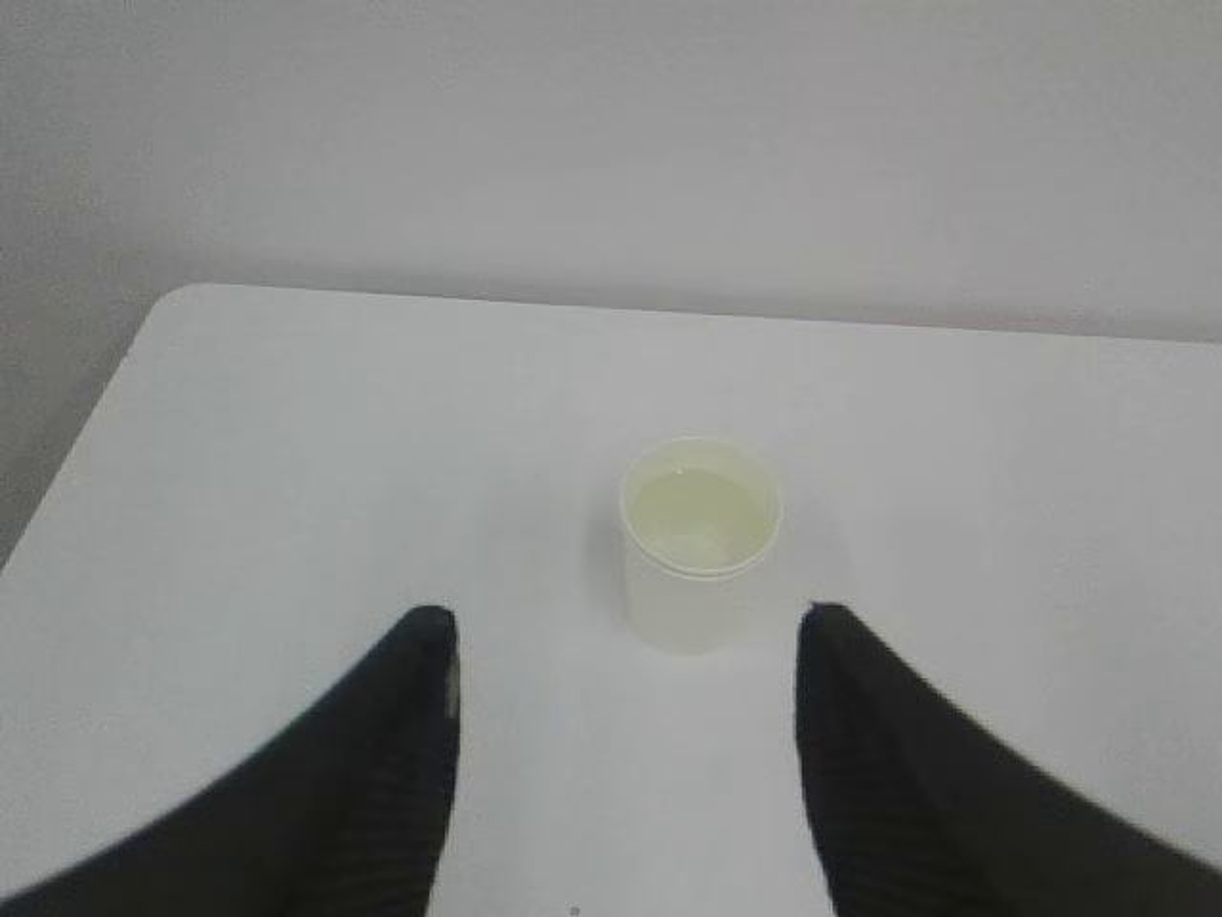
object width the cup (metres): 0.064
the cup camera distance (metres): 0.459
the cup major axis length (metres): 0.102
